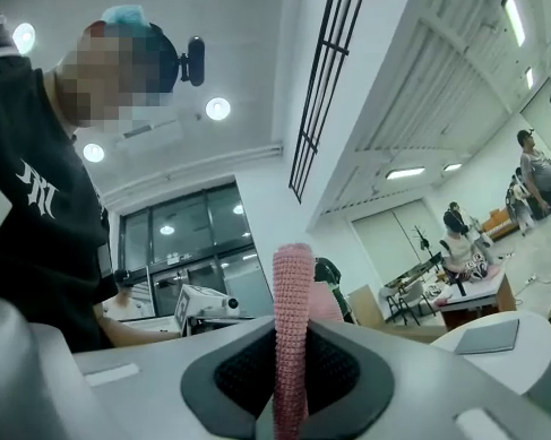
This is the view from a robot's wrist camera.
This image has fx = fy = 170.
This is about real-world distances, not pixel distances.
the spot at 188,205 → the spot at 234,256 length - 2.0 meters
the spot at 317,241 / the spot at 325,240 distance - 0.2 meters
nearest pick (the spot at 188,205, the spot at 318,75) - The spot at 318,75
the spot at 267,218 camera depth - 4.0 meters
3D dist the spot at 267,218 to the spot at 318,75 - 3.0 meters
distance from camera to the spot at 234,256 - 3.8 meters
